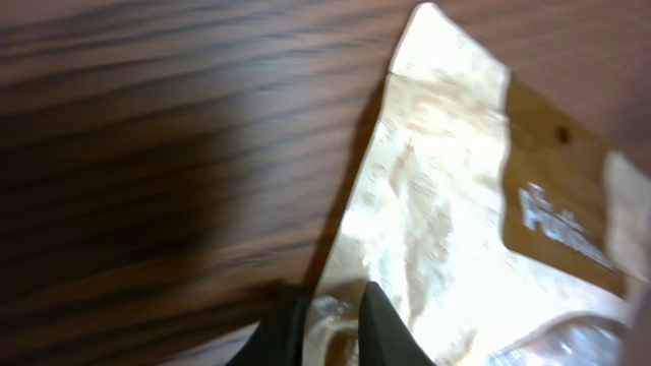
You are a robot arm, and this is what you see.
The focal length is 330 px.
Operator: Please state the horizontal and vertical adjustment that aligns the gripper's axis with the bag at (449,203).
Robot: 3.7 centimeters to the right / 2.3 centimeters up
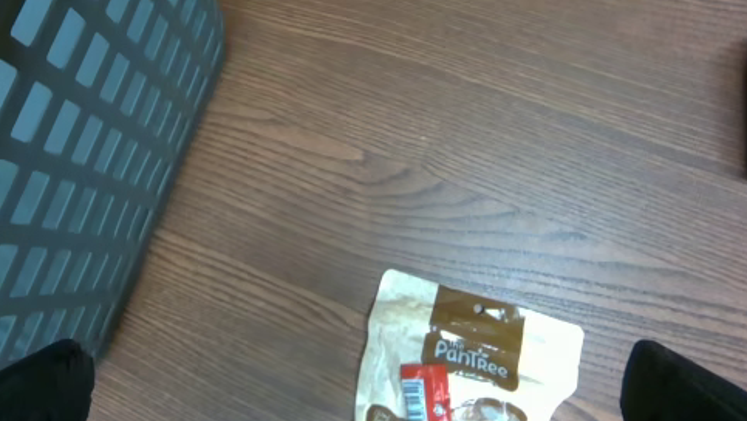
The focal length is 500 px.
Operator: Please state the horizontal and vertical adjustment that aligns the gripper's axis with the grey basket at (8,130).
Robot: 13.7 centimeters to the left / 0.6 centimeters up
